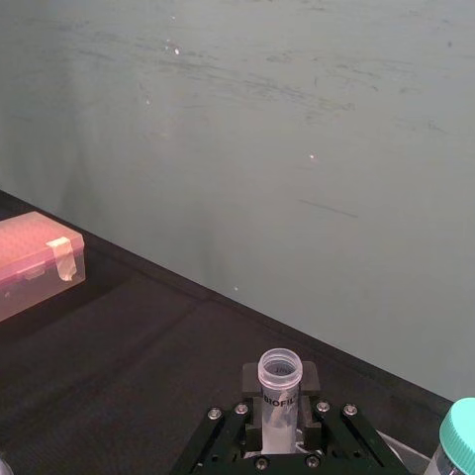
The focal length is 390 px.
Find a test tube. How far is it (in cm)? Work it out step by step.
Location: (279, 363)
Edge pixels: (263, 401), (298, 401)
Size in pixels = 298 - 263 = 35 px
Actual size: about 1.3 cm
Distance = focal length * actual size / size in pixels = 390 * 1.3 / 35 = 14.5 cm
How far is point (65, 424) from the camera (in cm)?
27.3
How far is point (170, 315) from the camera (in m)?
0.383
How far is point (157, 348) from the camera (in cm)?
34.4
